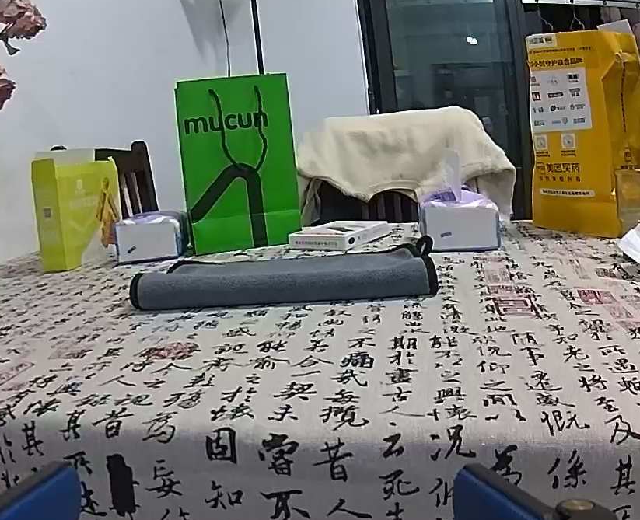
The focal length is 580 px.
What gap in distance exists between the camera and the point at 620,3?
2.775 m

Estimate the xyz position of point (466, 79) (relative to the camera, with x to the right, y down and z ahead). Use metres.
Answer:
(0.616, -0.763, 2.294)

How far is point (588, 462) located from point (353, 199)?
150.5 centimetres

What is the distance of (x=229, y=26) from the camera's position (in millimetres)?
2107

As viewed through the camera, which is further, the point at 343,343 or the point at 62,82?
the point at 62,82

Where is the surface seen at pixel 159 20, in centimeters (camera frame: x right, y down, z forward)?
(-52.4, -82.5, 179.1)

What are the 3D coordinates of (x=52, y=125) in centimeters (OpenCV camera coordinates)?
(-62.6, -33.6, 125.0)

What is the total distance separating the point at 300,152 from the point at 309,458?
151.4cm

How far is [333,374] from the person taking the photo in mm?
351

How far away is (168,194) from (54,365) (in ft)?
4.796

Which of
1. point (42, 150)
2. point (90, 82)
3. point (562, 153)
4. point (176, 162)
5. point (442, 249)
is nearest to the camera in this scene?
point (442, 249)

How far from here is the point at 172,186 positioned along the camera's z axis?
182.9 cm

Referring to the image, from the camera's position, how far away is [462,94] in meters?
2.312

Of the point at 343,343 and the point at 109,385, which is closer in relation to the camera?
the point at 109,385

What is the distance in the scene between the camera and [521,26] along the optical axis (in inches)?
84.42

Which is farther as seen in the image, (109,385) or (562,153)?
(562,153)

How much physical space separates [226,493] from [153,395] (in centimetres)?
8.5

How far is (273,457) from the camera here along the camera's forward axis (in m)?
0.278

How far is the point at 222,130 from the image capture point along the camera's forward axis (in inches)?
33.34

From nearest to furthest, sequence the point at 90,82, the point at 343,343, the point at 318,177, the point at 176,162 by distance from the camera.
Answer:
the point at 343,343 < the point at 90,82 < the point at 318,177 < the point at 176,162

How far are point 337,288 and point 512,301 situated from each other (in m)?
0.156

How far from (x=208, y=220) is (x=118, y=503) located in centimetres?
59.6

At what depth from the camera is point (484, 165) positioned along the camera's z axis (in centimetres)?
163.1
